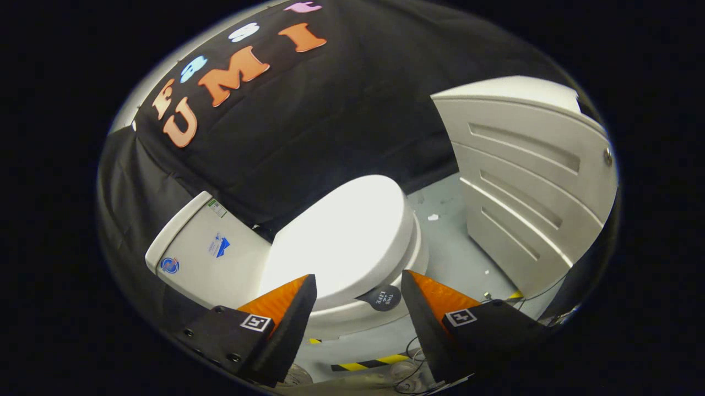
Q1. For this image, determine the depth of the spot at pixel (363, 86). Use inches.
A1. About 32.0 in

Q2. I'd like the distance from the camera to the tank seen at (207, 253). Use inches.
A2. About 15.3 in

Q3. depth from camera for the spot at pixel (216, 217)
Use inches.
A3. About 20.4 in

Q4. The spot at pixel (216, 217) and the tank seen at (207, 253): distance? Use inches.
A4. About 7.3 in

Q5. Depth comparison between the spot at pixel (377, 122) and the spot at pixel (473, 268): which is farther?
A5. The spot at pixel (377, 122)

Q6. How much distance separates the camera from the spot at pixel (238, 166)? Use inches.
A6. About 40.2 in

